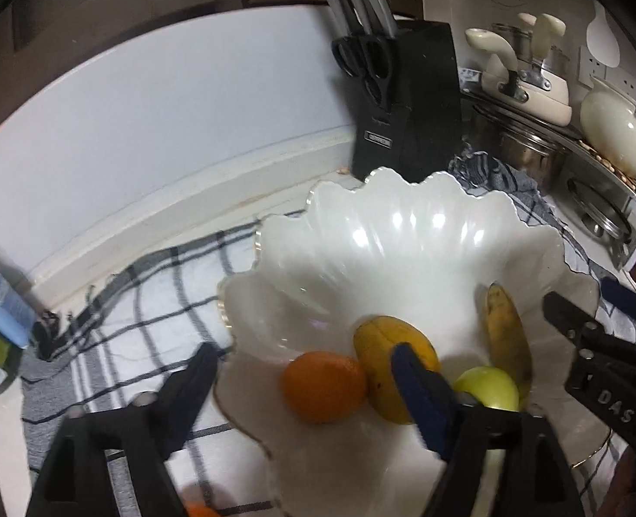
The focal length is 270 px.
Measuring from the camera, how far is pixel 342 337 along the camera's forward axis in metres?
0.19

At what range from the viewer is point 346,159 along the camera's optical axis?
380 mm

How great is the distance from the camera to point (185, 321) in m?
0.21

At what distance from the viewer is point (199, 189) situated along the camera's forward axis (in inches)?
11.53

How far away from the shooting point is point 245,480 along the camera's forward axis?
0.12 m

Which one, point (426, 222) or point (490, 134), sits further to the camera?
point (490, 134)

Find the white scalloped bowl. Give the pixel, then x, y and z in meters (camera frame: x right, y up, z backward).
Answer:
[416, 241], at (0.092, 0.017, -0.236)

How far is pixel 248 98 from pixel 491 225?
29.5 cm

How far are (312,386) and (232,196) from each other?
0.869 feet

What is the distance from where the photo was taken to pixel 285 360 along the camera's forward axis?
159 mm

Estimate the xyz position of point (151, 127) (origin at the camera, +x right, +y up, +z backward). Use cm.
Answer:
(-17.9, 14.7, -22.5)

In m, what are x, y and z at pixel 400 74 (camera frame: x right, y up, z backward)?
(0.085, 0.186, -0.215)

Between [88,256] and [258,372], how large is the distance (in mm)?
283

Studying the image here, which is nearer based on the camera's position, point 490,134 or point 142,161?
point 142,161

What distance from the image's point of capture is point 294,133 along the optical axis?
0.33 meters

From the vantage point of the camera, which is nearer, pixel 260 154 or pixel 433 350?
pixel 433 350

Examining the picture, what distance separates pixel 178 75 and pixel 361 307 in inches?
11.68

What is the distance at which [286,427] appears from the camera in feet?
0.39
